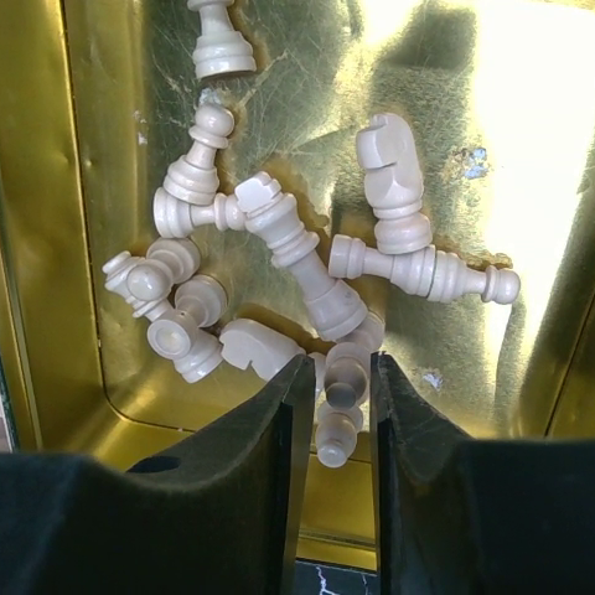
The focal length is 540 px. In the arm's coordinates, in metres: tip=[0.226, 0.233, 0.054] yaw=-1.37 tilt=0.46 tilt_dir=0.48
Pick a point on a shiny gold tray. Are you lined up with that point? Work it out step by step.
Shiny gold tray: pixel (579, 102)
Going straight down, the gripper lands at: (346, 341)
Offset right in the image: about 0.063 m
Offset up in the image: about 0.067 m
Image right, in the arm's axes = (cos(yaw), sin(yaw)) = (cos(-1.37), sin(-1.37)) = (0.199, -0.980)
Image up, in the arm's axes = (-sin(yaw), cos(yaw)) = (0.980, 0.199)
Move = offset right * image right + offset up * image up = 0.063 * (0.199, -0.980) + 0.067 * (0.980, 0.199) = (0.078, -0.048) m
Target = tip + move = (0.226, 0.233) + (0.078, -0.048) = (0.304, 0.185) m
Distance to move = sqrt(0.078^2 + (-0.048)^2) = 0.092 m
Lined up (within 0.02 m)? 0.092 >= 0.02, so no
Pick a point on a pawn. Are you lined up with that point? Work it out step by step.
Pawn: pixel (192, 180)
Going straight down, the gripper lands at: (346, 341)
Offset right in the image: about -0.045 m
Offset up in the image: about 0.046 m
Image right, in the arm's axes = (cos(yaw), sin(yaw)) = (cos(-1.37), sin(-1.37)) = (0.199, -0.980)
Image up, in the arm's axes = (-sin(yaw), cos(yaw)) = (0.980, 0.199)
Move = offset right * image right + offset up * image up = -0.045 * (0.199, -0.980) + 0.046 * (0.980, 0.199) = (0.036, 0.053) m
Target = tip + move = (0.226, 0.233) + (0.036, 0.053) = (0.262, 0.286) m
Distance to move = sqrt(0.036^2 + 0.053^2) = 0.064 m
Lined up (within 0.02 m)? 0.064 >= 0.02, so no
